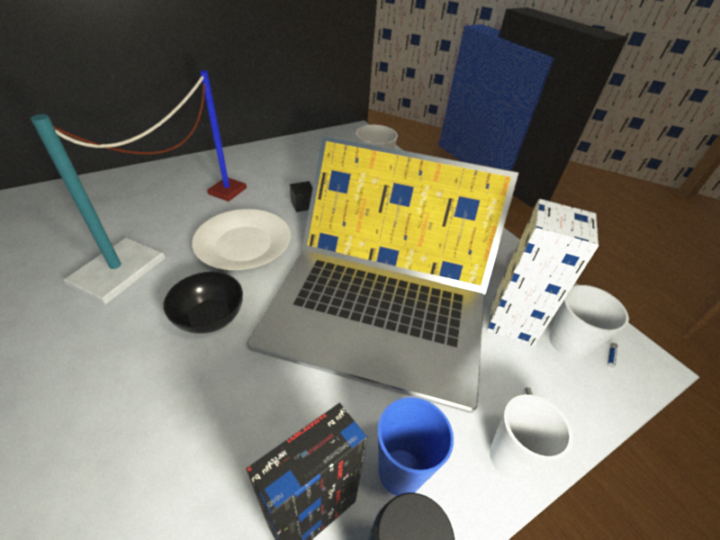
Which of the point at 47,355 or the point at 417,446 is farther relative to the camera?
the point at 47,355

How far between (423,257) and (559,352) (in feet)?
0.85

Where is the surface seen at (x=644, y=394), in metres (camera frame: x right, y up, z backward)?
(0.410, -0.179, -0.564)

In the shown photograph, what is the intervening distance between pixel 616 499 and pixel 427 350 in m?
1.25

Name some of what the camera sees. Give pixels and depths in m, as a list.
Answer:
- laptop (392, 272): 0.695 m
- cup (592, 311): 0.605 m
- box (310, 476): 0.296 m

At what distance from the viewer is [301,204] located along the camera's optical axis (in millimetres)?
815

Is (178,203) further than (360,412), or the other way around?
(178,203)

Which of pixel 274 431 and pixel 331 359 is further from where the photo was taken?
pixel 331 359

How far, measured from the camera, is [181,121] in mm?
910

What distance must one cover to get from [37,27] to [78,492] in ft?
2.51

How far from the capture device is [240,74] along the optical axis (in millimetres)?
912

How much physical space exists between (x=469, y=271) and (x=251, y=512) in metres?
0.47

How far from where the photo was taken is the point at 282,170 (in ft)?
3.08

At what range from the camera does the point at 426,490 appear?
0.45 meters

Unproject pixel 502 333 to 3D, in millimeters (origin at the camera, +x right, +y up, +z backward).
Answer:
(225, -100, -618)

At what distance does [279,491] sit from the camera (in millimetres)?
287

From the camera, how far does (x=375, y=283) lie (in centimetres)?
67.2

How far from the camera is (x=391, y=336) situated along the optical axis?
1.951 ft
